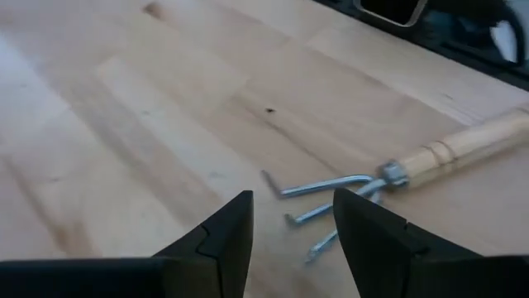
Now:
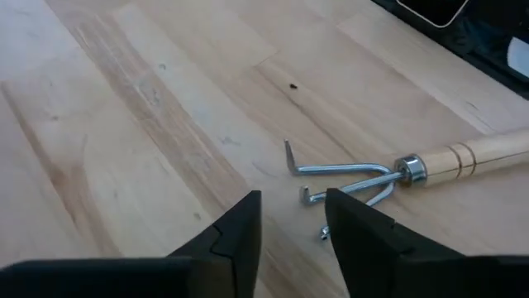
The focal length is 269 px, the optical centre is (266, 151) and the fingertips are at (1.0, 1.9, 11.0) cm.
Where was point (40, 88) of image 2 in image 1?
[38, 154]
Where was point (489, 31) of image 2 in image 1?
[456, 21]
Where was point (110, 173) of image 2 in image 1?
[109, 225]
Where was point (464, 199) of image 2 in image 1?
[451, 194]
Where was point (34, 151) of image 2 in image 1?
[38, 215]
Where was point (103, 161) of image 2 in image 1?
[102, 215]
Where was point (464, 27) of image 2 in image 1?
[430, 21]
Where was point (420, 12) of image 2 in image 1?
[383, 14]
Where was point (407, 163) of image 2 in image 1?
[388, 170]
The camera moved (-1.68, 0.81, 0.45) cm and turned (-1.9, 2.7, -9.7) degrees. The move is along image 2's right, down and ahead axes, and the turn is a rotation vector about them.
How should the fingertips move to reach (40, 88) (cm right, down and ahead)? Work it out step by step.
In image 1: (38, 154)
Lens distortion: small
Corrected for the turn = (38, 154) rotated by (1.9, -2.7, 9.7) degrees = (18, 104)
Parallax in x = 18 - 40 = -22 px
Pixels from centre = 18 - 266 = -248 px
Depth = (focal length * move right - pixels from centre * move ahead) / parallax = (269 * (-1.68) - (-248) * 0.45) / (-22) = (-451.92 - (-111.6)) / (-22) = -340.32 / (-22) = 15.5 cm
Right of the camera ~ -13.2 cm
Down from the camera ~ -3.7 cm
From the fingertips = (right, down, depth) - fingertips = (-13.2, -3.7, 15.5) - (1.0, 1.9, 11.0) = (-14.2, -5.6, 4.5) cm
Between the fingers? no
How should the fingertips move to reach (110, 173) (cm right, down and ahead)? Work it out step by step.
In image 1: (109, 225)
Lens distortion: small
Corrected for the turn = (109, 225) rotated by (1.9, -2.7, 9.7) degrees = (83, 188)
Parallax in x = 83 - 110 = -27 px
Pixels from centre = 83 - 266 = -183 px
Depth = (focal length * move right - pixels from centre * move ahead) / parallax = (269 * (-1.68) - (-183) * 0.45) / (-27) = (-451.92 - (-82.35)) / (-27) = -369.57 / (-27) = 13.7 cm
Right of the camera ~ -8.1 cm
Down from the camera ~ 1.1 cm
From the fingertips = (right, down, depth) - fingertips = (-8.1, 1.1, 13.7) - (1.0, 1.9, 11.0) = (-9.1, -0.8, 2.7) cm
Between the fingers? no
